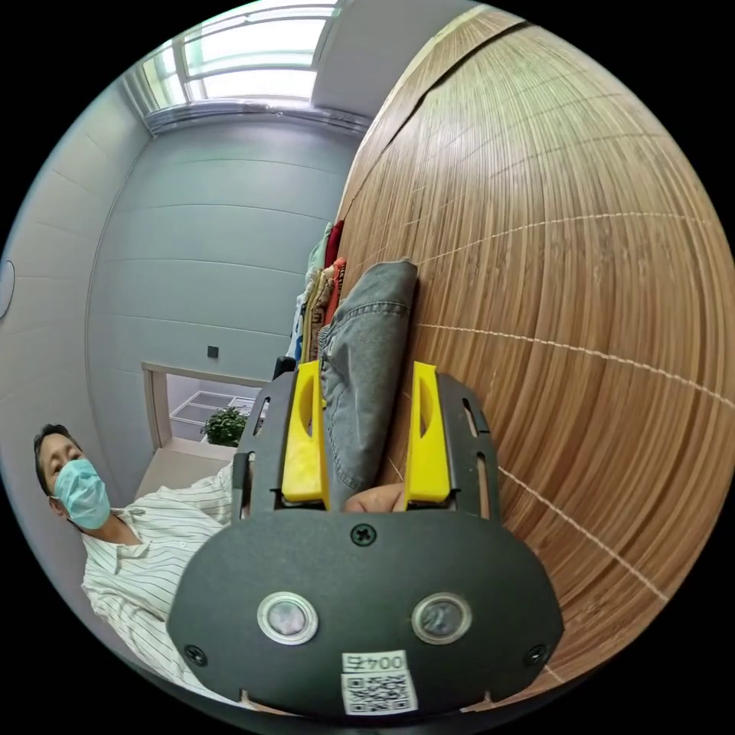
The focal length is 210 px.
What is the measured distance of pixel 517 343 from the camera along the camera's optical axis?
101mm

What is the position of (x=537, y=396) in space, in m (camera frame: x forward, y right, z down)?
(0.087, 0.082, 0.011)

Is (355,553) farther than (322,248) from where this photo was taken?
No

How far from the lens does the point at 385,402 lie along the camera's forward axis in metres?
0.210

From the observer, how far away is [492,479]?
0.210ft

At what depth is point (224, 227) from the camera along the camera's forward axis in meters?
1.458

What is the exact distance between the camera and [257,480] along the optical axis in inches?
2.43

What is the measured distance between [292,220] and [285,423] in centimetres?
225.0

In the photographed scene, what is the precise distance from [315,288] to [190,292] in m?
1.815

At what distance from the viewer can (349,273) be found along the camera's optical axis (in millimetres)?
577

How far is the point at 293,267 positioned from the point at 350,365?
1.954 metres

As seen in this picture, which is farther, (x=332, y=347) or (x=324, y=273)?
(x=324, y=273)

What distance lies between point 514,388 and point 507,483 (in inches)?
2.01

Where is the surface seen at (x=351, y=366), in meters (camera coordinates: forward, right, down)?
(0.228, -0.020, -0.009)

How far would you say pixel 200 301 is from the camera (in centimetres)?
157.7

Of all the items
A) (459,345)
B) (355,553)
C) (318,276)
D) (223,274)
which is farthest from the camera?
(223,274)

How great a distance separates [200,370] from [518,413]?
2.397 metres

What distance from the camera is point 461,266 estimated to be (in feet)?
0.492

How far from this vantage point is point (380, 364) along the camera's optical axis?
0.671 ft

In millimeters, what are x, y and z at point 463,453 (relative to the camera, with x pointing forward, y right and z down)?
(70, 34, 28)

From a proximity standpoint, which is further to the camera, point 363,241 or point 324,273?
point 324,273

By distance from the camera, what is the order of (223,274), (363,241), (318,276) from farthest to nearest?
1. (223,274)
2. (318,276)
3. (363,241)

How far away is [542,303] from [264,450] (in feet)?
0.475
